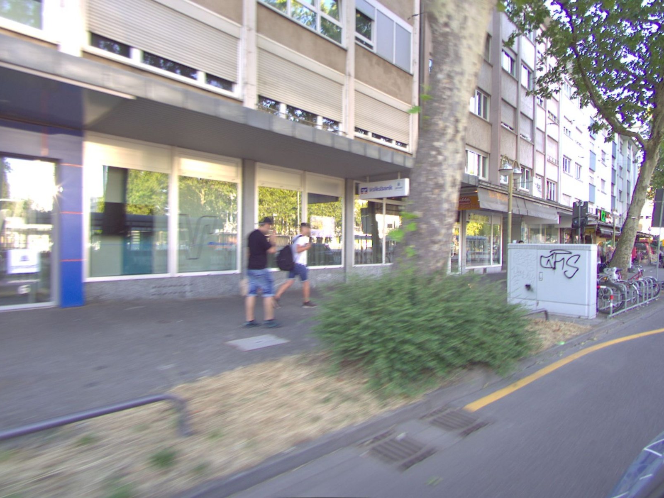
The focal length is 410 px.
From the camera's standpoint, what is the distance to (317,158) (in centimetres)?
975

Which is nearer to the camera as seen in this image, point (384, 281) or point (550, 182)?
point (384, 281)

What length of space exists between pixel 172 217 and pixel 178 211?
0.49m

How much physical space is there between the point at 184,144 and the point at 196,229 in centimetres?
181

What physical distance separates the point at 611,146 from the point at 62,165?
50079 mm

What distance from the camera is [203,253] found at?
9.27 m

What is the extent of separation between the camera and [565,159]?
30.1 metres

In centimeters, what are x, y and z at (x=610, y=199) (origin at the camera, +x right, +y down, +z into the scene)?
(2888, -490, 4313)

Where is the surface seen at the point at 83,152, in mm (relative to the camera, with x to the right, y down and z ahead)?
(-4234, -1580, 6926)

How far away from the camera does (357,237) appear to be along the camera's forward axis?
1352 cm

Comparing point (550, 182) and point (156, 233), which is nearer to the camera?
point (156, 233)

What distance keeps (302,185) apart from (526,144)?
17505mm

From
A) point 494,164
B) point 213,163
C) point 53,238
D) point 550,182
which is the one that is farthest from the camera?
point 550,182

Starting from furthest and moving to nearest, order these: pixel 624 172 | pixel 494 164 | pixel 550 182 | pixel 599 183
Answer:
1. pixel 624 172
2. pixel 599 183
3. pixel 550 182
4. pixel 494 164

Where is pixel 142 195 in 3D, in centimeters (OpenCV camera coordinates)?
(-381, -104, 823)

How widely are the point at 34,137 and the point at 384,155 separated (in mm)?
6777

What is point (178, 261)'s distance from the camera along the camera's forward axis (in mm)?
8776

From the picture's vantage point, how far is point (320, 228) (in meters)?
11.6

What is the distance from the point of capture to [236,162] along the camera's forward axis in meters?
9.40

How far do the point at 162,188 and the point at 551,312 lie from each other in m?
8.64

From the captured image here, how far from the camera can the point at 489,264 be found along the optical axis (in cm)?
2028

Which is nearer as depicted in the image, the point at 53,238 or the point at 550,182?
the point at 53,238

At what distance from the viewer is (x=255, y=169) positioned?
983 centimetres
